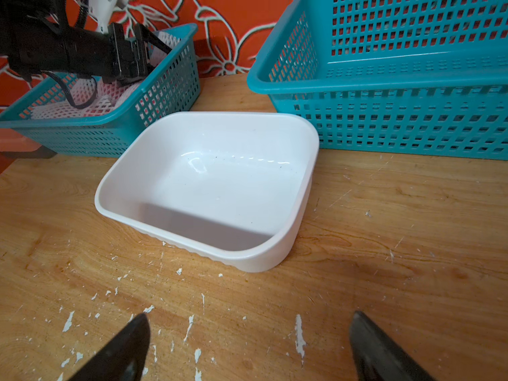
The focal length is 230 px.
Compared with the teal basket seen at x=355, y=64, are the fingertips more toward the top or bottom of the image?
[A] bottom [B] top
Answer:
[A] bottom
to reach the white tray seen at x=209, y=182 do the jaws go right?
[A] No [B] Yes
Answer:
[A] No
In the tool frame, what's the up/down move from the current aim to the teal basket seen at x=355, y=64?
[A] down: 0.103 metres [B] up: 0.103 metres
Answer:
[B] up: 0.103 metres
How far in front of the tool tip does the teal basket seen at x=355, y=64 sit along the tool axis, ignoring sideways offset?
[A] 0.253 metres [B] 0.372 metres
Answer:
[B] 0.372 metres
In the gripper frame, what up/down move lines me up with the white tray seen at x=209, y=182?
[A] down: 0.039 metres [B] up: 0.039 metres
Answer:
[A] down: 0.039 metres
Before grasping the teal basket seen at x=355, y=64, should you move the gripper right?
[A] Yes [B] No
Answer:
[A] Yes
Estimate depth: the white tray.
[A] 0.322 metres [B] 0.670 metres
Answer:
[A] 0.322 metres
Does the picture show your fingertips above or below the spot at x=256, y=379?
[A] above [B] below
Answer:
[A] above
